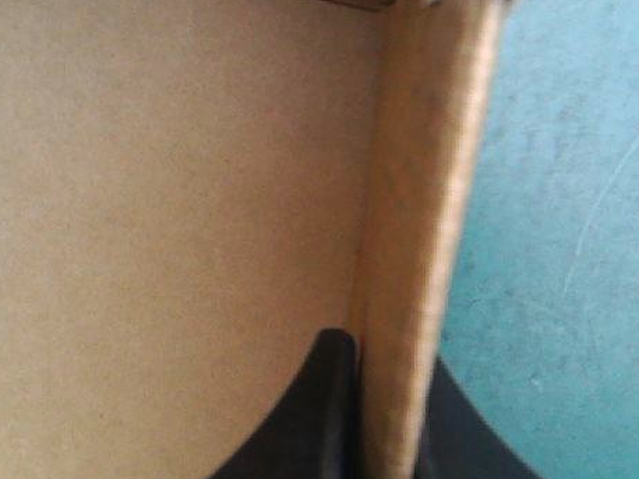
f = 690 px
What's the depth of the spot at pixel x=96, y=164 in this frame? 0.179 m
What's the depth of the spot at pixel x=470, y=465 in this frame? 0.079 m
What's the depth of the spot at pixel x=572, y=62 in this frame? 0.175 m
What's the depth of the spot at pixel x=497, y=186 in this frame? 0.183 m
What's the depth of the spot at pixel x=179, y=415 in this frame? 0.194 m
